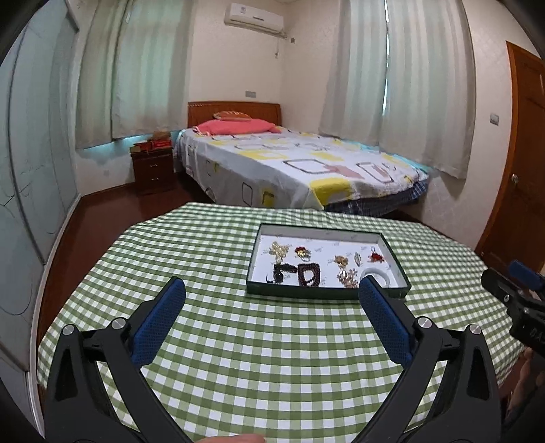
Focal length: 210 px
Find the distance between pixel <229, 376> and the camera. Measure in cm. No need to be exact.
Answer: ~23cm
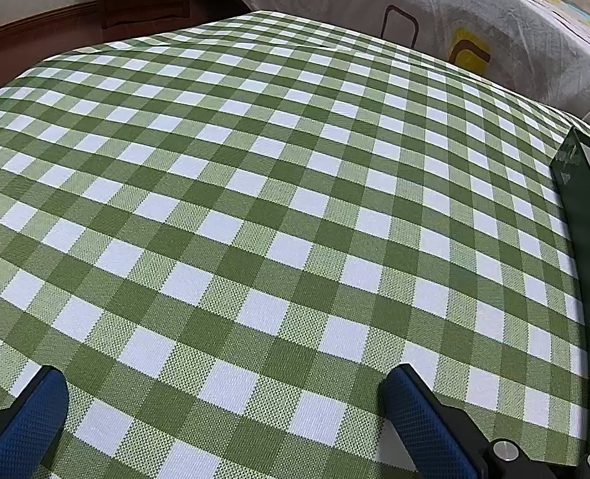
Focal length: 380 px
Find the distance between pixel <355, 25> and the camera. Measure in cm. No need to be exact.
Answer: ~74cm
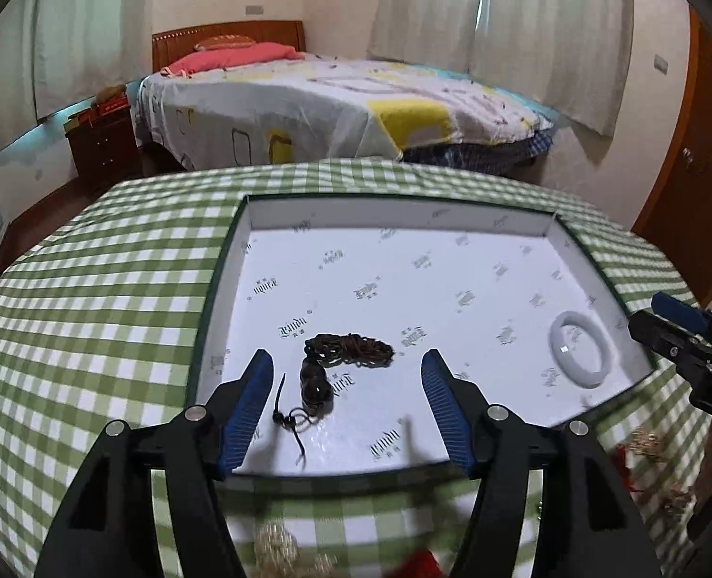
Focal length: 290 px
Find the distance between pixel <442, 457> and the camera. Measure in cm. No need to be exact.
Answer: ~13cm
